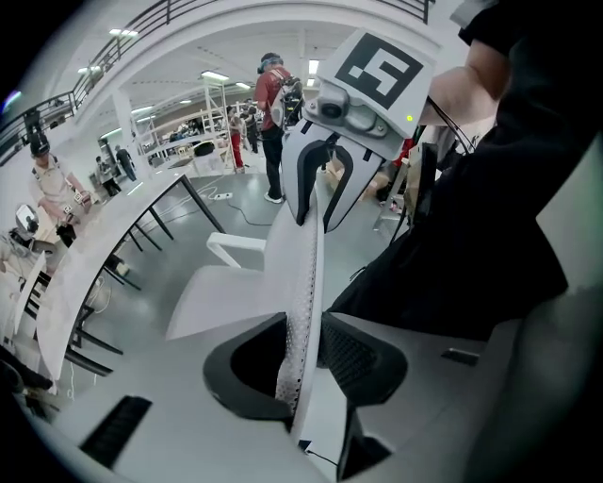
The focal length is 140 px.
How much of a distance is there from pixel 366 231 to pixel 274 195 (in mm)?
1152

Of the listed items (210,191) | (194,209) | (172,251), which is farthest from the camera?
(210,191)

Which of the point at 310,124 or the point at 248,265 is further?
the point at 248,265

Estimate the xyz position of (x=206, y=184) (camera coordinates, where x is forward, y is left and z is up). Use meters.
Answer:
(2.082, 1.640, 1.008)

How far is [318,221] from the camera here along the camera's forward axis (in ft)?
0.508

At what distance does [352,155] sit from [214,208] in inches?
76.01

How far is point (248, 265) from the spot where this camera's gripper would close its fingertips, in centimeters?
112.5

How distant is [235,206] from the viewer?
166.1 cm

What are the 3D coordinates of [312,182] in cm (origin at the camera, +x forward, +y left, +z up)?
(16.2, -1.2, 7.2)

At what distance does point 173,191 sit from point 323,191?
2.692 metres

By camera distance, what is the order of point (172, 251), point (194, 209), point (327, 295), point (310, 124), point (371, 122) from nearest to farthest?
point (371, 122) → point (310, 124) → point (327, 295) → point (172, 251) → point (194, 209)

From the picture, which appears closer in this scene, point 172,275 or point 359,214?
point 172,275

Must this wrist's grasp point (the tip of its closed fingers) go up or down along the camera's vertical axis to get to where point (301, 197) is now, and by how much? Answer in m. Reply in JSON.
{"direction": "up", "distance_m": 0.102}

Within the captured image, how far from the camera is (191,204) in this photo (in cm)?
171.9

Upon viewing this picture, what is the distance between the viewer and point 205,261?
1.159 m

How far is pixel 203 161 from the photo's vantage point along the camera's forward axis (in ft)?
7.055

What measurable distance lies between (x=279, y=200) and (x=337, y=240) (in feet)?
2.910

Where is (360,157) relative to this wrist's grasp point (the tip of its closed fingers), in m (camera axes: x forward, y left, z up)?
(0.010, -0.048, 0.136)

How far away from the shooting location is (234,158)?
272.4cm

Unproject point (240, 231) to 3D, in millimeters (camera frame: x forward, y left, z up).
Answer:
(1387, 630, 118)

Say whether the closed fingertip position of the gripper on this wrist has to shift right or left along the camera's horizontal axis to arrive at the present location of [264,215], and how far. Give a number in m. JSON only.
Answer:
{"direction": "left", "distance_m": 0.439}

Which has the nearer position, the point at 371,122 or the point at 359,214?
the point at 371,122

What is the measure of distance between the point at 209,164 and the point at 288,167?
3.044 m

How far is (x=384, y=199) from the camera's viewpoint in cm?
185.0

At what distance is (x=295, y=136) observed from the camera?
0.415ft

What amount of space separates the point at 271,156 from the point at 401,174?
123.0 centimetres

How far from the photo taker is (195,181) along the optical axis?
7.223 feet
